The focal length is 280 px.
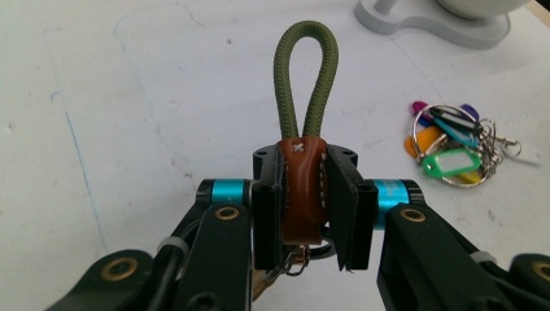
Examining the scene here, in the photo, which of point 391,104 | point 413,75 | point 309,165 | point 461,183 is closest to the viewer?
point 309,165

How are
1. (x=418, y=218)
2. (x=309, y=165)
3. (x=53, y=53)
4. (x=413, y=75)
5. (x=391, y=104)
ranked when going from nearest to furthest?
(x=418, y=218) < (x=309, y=165) < (x=53, y=53) < (x=391, y=104) < (x=413, y=75)

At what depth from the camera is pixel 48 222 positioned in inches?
6.61

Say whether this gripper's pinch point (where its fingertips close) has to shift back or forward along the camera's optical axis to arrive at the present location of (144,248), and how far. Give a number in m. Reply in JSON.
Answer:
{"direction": "forward", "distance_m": 0.059}

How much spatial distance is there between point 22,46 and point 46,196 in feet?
0.435

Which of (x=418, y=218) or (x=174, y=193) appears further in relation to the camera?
(x=174, y=193)

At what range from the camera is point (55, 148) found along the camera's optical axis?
7.43 inches

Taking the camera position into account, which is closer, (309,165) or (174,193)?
(309,165)

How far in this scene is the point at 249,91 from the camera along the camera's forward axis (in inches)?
9.80

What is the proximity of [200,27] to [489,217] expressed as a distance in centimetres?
31.6

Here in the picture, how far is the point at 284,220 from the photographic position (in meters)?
0.095

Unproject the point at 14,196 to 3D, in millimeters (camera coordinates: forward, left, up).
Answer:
(170, 159, -25)

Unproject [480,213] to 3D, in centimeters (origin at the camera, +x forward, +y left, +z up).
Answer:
(24.2, -17.8, -5.0)

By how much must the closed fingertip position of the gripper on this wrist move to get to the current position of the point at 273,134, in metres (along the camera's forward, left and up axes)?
(0.119, 0.011, 0.025)

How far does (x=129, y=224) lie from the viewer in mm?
177

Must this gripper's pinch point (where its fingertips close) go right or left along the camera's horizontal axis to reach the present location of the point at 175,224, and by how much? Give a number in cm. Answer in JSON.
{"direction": "left", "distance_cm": 7.4}

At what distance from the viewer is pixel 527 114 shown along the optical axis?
32.4 cm

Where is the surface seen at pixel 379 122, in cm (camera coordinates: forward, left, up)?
(26.5, -9.8, 3.1)

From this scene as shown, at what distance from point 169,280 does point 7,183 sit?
0.603ft

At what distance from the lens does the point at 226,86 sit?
246 mm

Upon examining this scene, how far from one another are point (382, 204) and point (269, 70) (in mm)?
211

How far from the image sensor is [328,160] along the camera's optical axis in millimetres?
101

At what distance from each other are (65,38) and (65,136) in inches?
3.83

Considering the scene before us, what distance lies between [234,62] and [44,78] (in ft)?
0.484

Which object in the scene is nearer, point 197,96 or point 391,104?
point 197,96

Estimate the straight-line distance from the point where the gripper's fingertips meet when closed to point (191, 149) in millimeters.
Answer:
121

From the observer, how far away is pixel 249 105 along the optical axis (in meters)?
0.241
